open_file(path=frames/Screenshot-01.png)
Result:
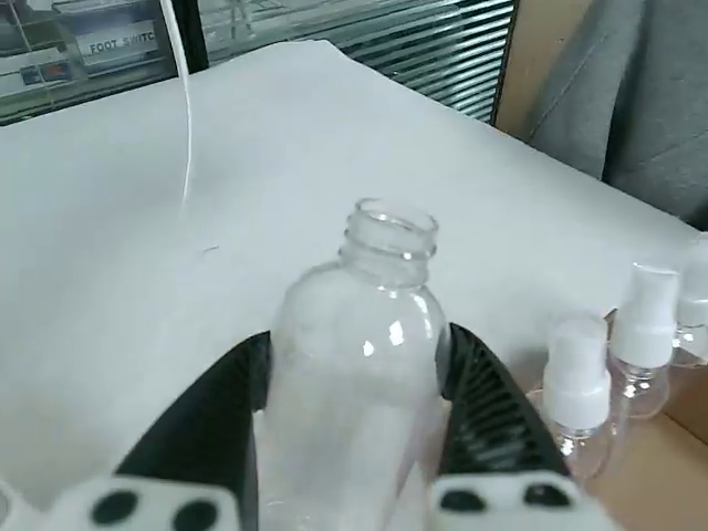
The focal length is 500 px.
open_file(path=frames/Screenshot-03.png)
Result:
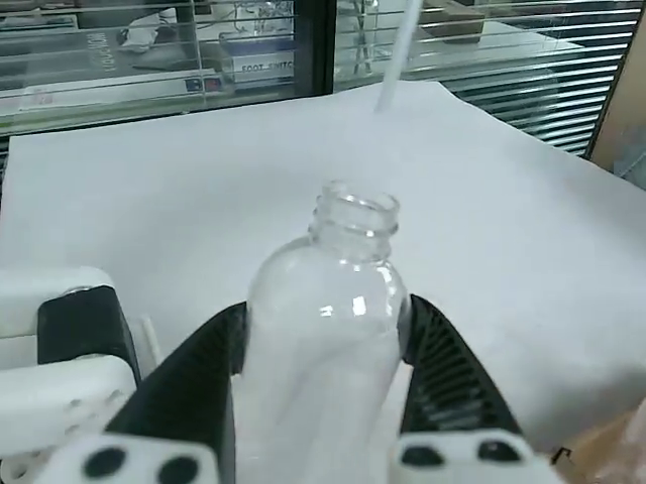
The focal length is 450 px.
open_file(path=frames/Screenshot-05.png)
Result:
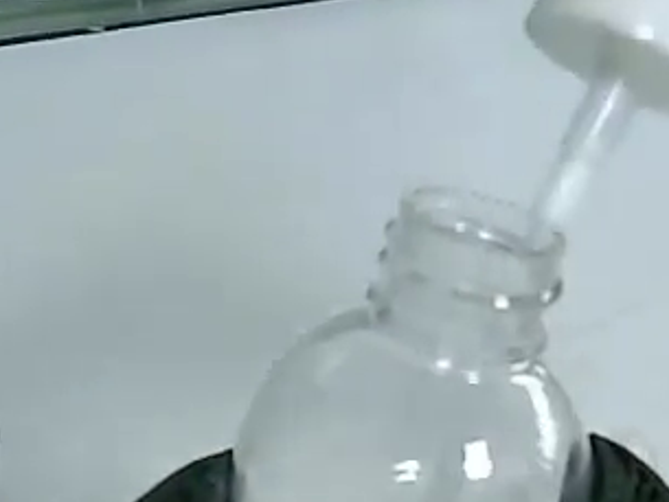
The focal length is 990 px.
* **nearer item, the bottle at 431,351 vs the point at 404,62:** the bottle at 431,351
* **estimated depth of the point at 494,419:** 4.7 inches
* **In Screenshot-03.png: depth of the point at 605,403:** 11.0 inches
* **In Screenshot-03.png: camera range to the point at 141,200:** 17.4 inches
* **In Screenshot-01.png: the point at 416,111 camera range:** 22.7 inches
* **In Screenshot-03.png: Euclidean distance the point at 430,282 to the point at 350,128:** 11.3 inches
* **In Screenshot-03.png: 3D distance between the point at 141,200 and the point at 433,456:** 16.7 inches
